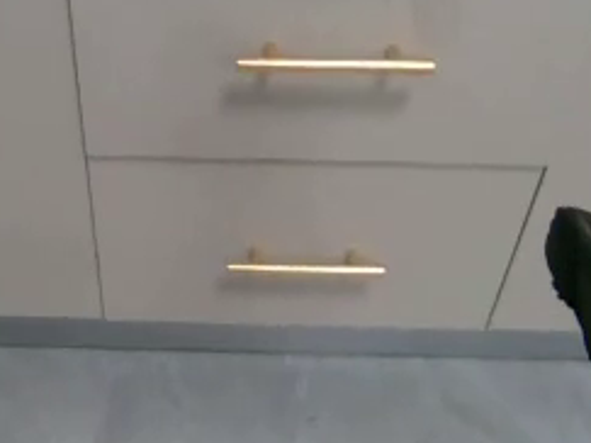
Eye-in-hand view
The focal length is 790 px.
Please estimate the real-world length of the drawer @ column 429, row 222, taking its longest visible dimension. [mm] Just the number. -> 387
